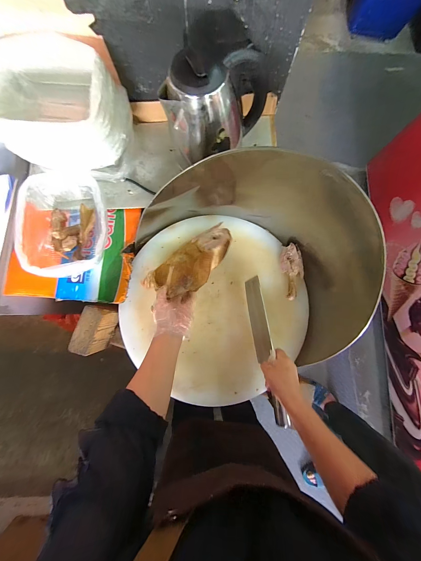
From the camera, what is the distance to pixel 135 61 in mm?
481

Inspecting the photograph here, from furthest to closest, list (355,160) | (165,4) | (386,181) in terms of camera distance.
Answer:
(355,160) → (386,181) → (165,4)

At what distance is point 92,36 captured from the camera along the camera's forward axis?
0.44 m

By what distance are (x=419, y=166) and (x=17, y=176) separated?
5.060 ft

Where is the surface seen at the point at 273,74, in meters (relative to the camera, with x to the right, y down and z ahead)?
(0.143, -0.468, 0.514)

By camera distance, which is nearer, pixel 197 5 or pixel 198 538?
pixel 198 538

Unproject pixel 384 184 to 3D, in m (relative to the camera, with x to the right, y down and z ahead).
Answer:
(0.962, -0.534, 1.235)

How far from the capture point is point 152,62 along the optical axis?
0.48 meters

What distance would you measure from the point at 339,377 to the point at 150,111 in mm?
1541

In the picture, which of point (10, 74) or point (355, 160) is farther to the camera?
point (355, 160)

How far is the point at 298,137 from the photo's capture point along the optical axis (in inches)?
63.16

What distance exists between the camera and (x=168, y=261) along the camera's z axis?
572mm

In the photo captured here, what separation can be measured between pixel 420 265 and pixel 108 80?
1344 millimetres

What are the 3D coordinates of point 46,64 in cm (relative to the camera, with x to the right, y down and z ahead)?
(-35.4, -46.7, 50.8)

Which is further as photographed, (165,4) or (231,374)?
(231,374)

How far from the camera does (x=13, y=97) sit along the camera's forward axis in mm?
485

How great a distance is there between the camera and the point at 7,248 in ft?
1.79

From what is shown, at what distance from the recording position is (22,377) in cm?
128.4

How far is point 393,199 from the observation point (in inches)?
46.33

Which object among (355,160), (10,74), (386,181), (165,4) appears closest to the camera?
(165,4)

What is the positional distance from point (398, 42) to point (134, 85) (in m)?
2.48

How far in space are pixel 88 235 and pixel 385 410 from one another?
172.9 cm

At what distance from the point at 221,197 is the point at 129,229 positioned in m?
0.25
